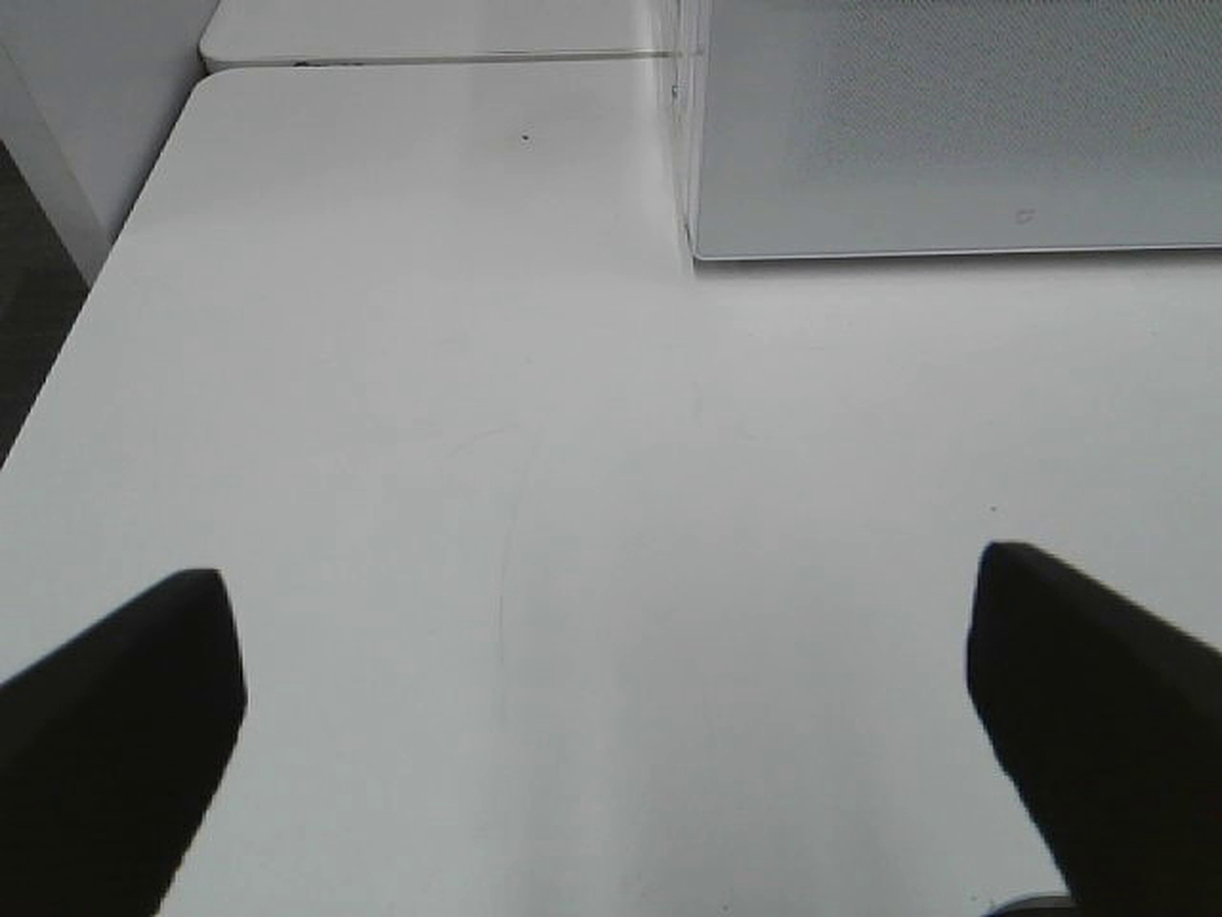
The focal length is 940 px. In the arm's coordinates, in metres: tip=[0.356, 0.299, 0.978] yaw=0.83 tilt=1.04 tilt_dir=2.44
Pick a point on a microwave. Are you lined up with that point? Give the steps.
Microwave: pixel (953, 125)
Going straight down, the gripper lands: below the picture
Gap right in the picture ≈ 0.162 m
Gap up in the picture ≈ 0.350 m
Picture right, in the arm's axes = (cos(yaw), sin(yaw)) = (cos(0.83), sin(0.83)) = (0.675, 0.738)
Picture up, in the arm's axes = (-sin(yaw), cos(yaw)) = (-0.738, 0.675)
Move = gap right × picture right + gap up × picture up = 0.162 × (0.675, 0.738) + 0.350 × (-0.738, 0.675) = (-0.149, 0.356) m
Goal = tip + move = (0.356, 0.299) + (-0.149, 0.356) = (0.207, 0.655) m
Distance to move = √((-0.149)² + 0.356²) = 0.386 m
Lined up (within 0.02 m)? 0.386 ≥ 0.02, so no
